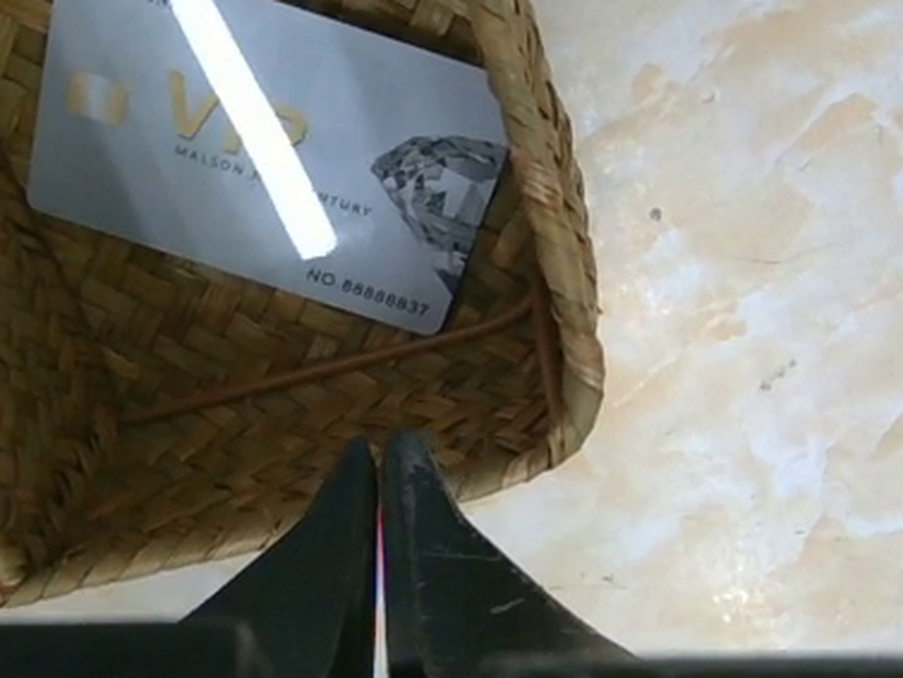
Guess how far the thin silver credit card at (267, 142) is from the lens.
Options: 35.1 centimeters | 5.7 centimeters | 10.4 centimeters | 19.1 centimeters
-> 19.1 centimeters
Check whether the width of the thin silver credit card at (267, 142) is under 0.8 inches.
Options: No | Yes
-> No
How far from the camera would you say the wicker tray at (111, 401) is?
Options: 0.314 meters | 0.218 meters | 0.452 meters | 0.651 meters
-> 0.218 meters
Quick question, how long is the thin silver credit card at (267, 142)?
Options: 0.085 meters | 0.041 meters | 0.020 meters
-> 0.085 meters
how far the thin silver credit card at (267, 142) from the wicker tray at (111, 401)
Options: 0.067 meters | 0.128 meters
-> 0.067 meters
